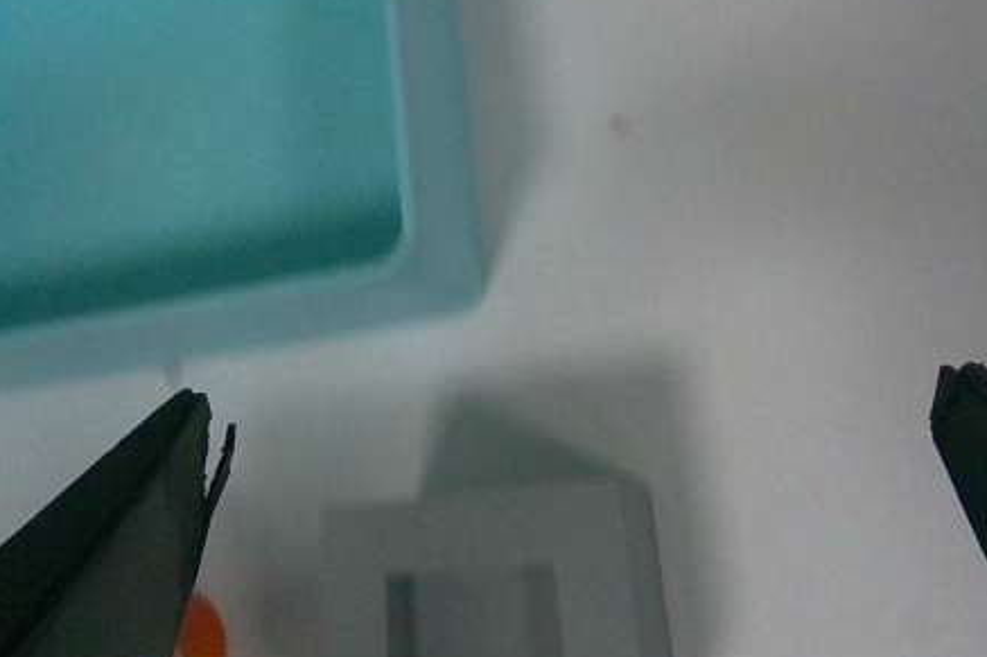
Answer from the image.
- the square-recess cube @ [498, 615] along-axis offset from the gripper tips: 8.7 cm
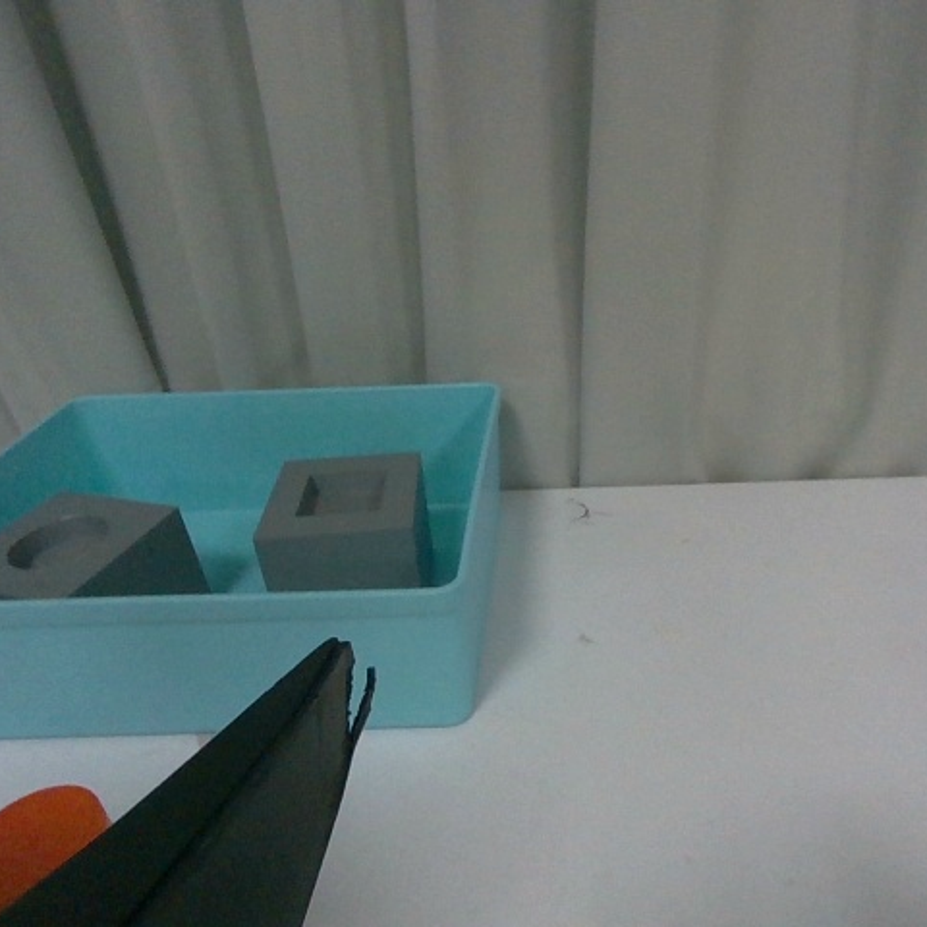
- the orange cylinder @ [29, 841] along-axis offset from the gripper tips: 9.9 cm
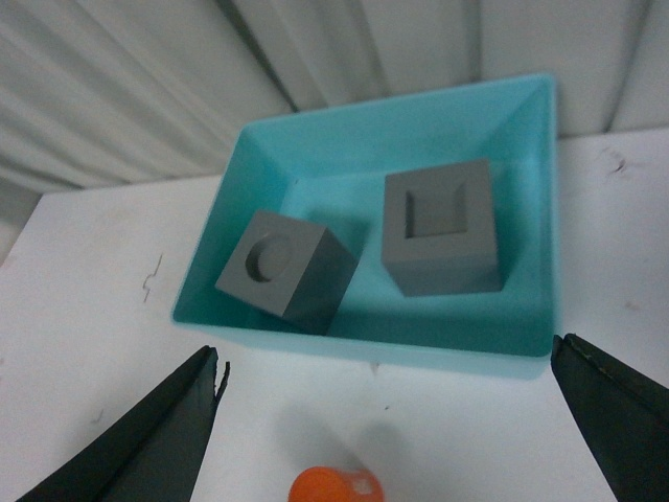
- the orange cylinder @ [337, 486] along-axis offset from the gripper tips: 8.8 cm
